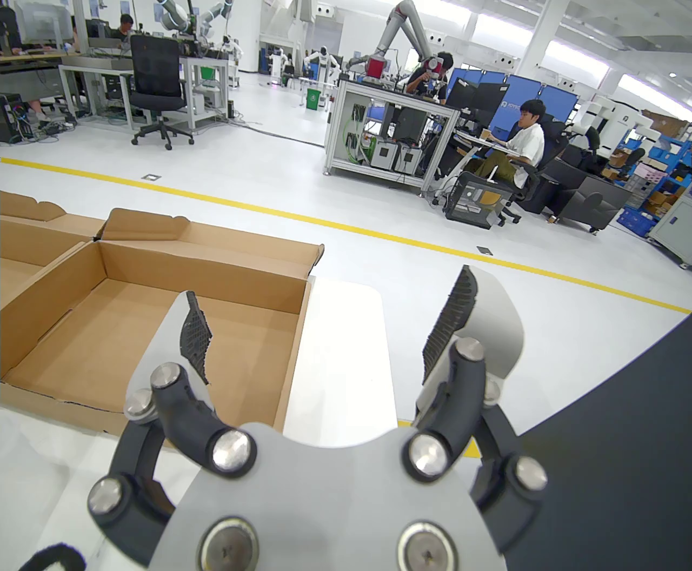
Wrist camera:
Operator: quick check: pixel (x=360, y=416) or pixel (x=69, y=181) closer to cam?
Robot: pixel (x=360, y=416)
Operator: Estimate how far pixel (x=77, y=232) lies from pixel (x=69, y=181) in the physical scene. Answer in m. No need to be exact.
Robot: 2.3
Operator: Pixel (x=77, y=232) — depth, in m? No need to be exact.
Robot: 0.4
Operator: How far does pixel (x=78, y=73) lie from the point of view of this shot, in m? No need to be exact.
Robot: 3.0
Operator: Straight-line distance, pixel (x=232, y=389) to pixel (x=193, y=186), in m? No need to be exact.
Robot: 2.4
Operator: Checking: how far is pixel (x=232, y=389) from my camera right now, in m? No need to be exact.
Robot: 0.3
